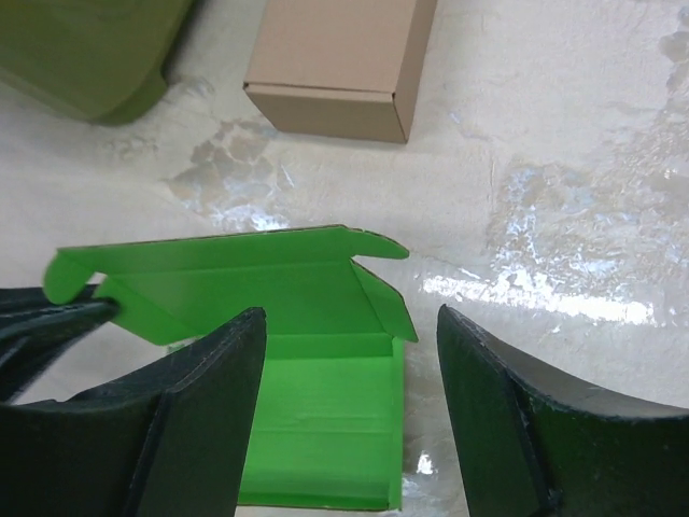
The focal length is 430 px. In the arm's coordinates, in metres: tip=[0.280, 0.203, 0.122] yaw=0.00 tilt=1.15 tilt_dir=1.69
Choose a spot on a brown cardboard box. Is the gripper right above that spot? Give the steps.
Brown cardboard box: pixel (336, 67)
Spot straight below the gripper: (389, 335)
Gap right in the picture ≈ -0.020 m
Gap up in the picture ≈ 0.144 m
Picture right, in the arm's axes = (cos(yaw), sin(yaw)) = (cos(0.00), sin(0.00)) = (1.000, 0.000)
Picture up, in the arm's axes = (-sin(yaw), cos(yaw)) = (0.000, 1.000)
Move = gap right × picture right + gap up × picture up = -0.020 × (1.000, 0.000) + 0.144 × (0.000, 1.000) = (-0.020, 0.144) m
Target = tip + move = (0.280, 0.203) + (-0.020, 0.144) = (0.260, 0.347) m
Length of the move = √((-0.020)² + 0.144²) = 0.145 m
Lined up (within 0.02 m)? 0.145 ≥ 0.02, so no
